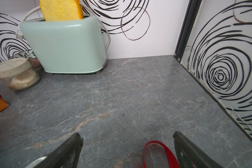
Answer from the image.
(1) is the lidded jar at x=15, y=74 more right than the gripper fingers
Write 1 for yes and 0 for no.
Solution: 0
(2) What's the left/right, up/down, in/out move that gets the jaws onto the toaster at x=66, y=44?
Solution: 0.178 m to the left, then 0.055 m up, then 0.232 m forward
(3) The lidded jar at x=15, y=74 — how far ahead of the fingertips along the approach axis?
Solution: 0.191 m
